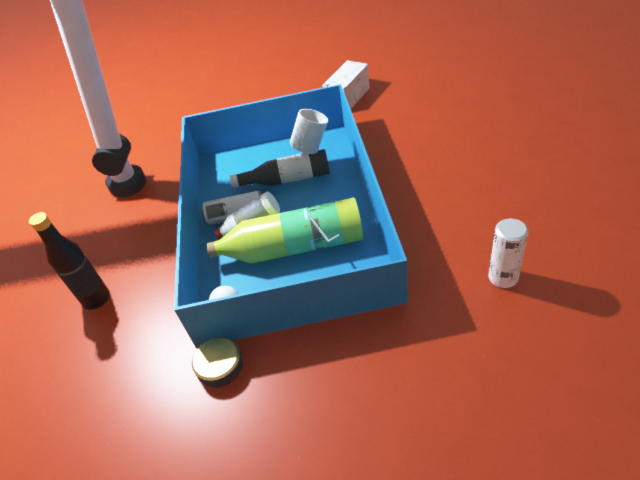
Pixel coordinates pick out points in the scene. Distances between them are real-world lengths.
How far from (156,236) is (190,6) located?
1291 mm

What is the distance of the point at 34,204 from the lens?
1339 mm

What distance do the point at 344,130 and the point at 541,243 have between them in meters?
0.580

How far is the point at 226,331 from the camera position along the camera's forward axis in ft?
3.115

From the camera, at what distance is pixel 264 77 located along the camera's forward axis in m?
1.623

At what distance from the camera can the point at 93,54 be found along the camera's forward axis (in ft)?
3.525

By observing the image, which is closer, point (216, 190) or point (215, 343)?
point (215, 343)

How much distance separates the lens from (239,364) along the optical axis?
910mm

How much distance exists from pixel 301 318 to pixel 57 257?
459 mm

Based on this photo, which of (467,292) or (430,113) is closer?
(467,292)

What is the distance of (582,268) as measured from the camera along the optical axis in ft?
3.200

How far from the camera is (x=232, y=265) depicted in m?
1.097

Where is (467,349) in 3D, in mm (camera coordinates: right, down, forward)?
(250, 185, 894)

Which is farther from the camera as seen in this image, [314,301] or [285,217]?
[285,217]

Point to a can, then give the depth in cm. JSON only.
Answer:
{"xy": [508, 252], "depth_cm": 89.6}

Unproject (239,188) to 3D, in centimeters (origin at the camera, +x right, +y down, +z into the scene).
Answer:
(-19.3, -12.4, 126.7)

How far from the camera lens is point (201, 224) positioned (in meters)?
1.197

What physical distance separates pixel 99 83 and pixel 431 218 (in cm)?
75.7
